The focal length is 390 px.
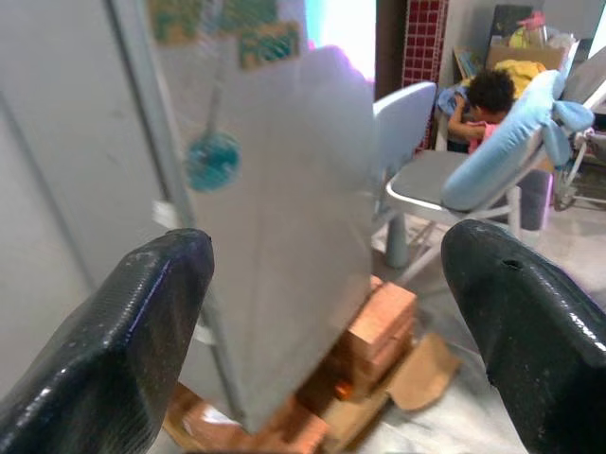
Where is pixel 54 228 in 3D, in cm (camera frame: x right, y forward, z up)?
(-51.2, 78.5, -0.6)

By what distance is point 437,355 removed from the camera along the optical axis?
96.6cm

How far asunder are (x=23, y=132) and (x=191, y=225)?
0.420 meters

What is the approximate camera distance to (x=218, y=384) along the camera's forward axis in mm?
630

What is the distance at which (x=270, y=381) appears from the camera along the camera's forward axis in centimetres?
66.1

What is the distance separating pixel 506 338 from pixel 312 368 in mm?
753

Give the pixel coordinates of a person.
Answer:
(485, 99)

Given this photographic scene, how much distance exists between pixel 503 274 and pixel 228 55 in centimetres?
40.6

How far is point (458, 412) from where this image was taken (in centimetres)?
89.0

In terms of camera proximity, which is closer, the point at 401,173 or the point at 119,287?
the point at 119,287

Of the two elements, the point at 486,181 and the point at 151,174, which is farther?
the point at 486,181

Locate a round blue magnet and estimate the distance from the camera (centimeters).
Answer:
(213, 161), 43.4 centimeters

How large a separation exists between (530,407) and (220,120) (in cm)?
41.0

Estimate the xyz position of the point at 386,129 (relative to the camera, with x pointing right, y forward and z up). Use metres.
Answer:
(0.197, 0.924, 0.232)

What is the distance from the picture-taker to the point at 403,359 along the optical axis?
973 mm

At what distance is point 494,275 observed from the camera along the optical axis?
7.8 cm

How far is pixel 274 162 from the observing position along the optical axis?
519 millimetres

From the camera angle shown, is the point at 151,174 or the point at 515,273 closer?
the point at 515,273

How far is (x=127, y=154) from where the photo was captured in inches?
17.04
